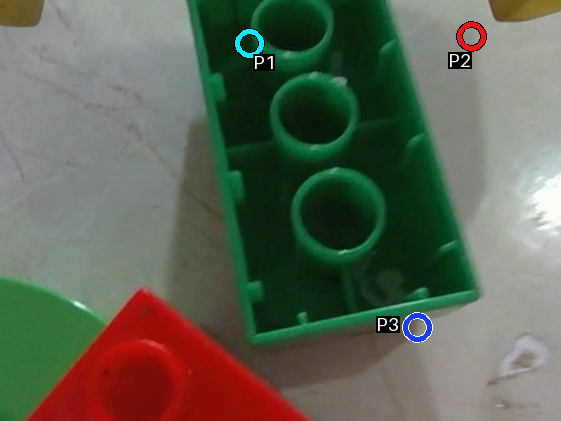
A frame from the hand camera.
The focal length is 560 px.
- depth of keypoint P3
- 3.8 in
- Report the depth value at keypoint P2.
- 4.5 in
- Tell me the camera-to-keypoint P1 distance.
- 3.8 in
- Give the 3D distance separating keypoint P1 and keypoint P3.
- 2.2 in
